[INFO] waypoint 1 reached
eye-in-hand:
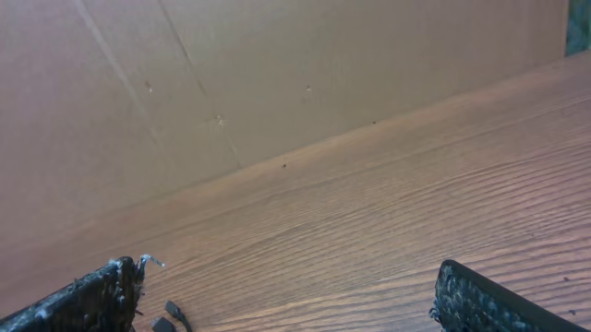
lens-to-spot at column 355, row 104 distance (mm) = 592
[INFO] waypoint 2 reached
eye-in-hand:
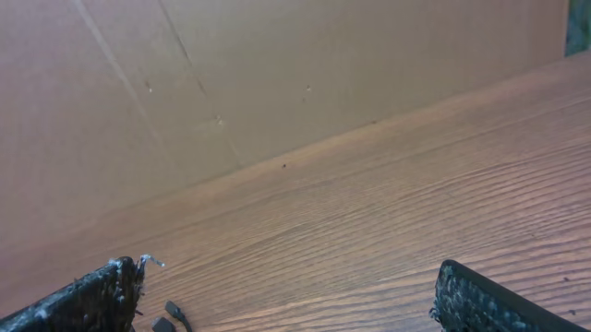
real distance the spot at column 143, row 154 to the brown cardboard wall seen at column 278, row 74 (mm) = 339
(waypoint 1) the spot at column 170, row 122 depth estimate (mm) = 613
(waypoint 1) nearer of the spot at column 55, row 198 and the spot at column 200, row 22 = spot at column 200, row 22
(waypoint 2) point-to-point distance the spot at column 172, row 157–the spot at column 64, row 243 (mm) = 311
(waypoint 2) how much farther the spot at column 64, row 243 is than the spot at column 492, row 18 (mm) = 137
